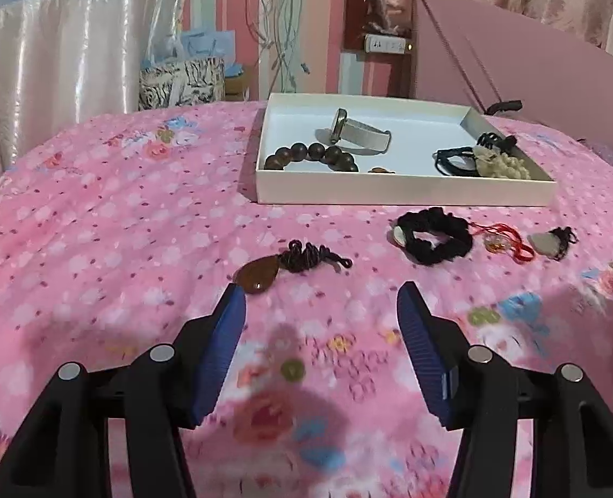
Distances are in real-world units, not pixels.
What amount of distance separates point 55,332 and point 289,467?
0.17 meters

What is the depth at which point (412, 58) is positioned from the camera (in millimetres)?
940

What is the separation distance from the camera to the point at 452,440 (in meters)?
0.14

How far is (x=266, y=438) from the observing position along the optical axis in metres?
0.14

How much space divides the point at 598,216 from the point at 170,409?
0.46m

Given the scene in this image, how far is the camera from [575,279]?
0.733 ft

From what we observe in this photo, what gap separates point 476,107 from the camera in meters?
1.02

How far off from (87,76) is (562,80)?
1645 millimetres

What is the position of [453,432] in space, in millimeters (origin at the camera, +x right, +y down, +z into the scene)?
(73, 97, 141)

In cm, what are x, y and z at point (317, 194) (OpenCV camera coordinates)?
(0.9, -4.8, 29.0)

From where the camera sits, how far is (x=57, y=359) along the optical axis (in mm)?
155

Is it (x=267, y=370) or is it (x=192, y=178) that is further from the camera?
(x=192, y=178)

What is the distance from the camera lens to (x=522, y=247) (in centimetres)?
25.8

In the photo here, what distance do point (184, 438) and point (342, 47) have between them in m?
1.18

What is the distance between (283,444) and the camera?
0.14 meters

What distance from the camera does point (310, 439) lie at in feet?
0.47

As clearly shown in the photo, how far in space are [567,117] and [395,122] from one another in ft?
4.08

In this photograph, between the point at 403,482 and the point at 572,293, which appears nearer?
the point at 403,482

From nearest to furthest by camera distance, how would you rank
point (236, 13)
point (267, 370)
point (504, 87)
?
1. point (267, 370)
2. point (236, 13)
3. point (504, 87)

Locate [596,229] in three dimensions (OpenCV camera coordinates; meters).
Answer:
(0.336, -0.010, 0.276)

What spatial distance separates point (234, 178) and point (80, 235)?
0.16 meters

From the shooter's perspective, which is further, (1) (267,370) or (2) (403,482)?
(1) (267,370)

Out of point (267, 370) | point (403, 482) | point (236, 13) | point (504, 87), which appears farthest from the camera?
point (504, 87)
